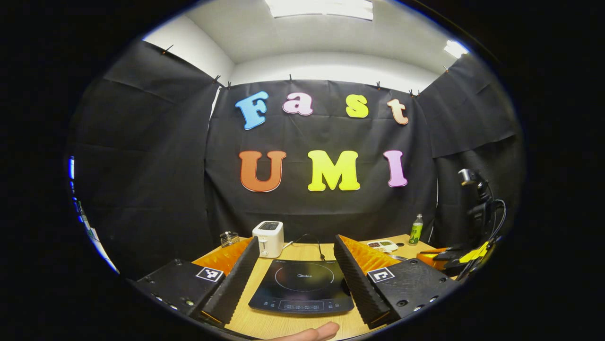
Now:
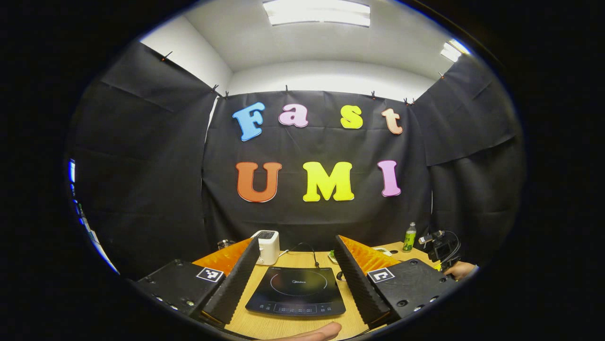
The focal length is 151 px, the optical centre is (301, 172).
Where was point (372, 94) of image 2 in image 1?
[377, 84]
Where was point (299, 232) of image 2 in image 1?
[304, 222]
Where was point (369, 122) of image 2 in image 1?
[375, 111]
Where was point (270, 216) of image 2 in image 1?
[274, 206]
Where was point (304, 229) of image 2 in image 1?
[309, 220]
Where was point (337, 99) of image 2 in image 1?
[342, 88]
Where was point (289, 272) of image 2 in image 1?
[293, 265]
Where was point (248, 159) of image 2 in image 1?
[252, 148]
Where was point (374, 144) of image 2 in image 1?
[379, 133]
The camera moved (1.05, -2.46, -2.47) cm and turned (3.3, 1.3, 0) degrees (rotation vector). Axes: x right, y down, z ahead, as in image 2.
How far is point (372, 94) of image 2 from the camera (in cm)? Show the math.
In image 1: (377, 84)
Lens distortion: too large to triangulate
Estimated depth ≈ 113.5 cm
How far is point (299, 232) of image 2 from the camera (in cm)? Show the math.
In image 1: (304, 222)
Lens distortion: too large to triangulate
Estimated depth ≈ 90.1 cm
